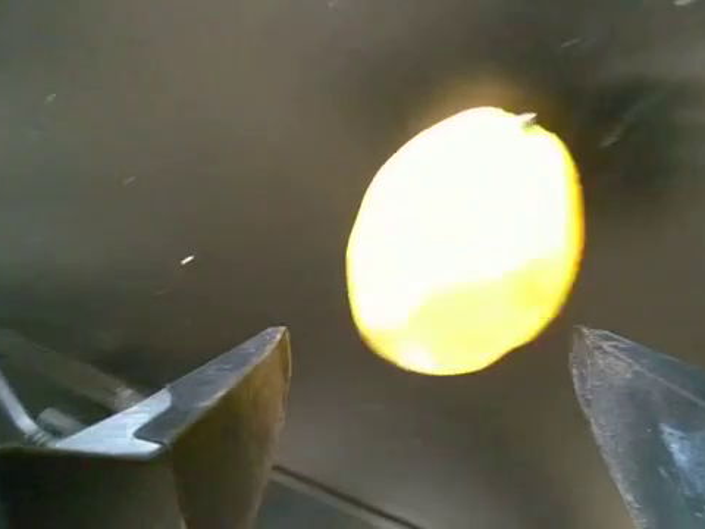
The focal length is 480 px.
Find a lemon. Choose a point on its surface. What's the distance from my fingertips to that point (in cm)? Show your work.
Where the fingertips would meet: at (440, 346), depth ≈ 10.9 cm
Lemon: at (466, 238), depth ≈ 11.4 cm
Forward = object depth - fingertip depth = 11.4 - 10.9 = 0.5 cm
Right of the fingertips ≈ 0.7 cm
Down from the fingertips ≈ -2.5 cm
Distance = √(forward² + right² + down²) = √(0.5² + 0.7² + (-2.5)²) = 2.6 cm
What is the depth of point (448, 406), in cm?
18.6
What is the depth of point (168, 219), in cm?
17.3
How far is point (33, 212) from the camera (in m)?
0.188
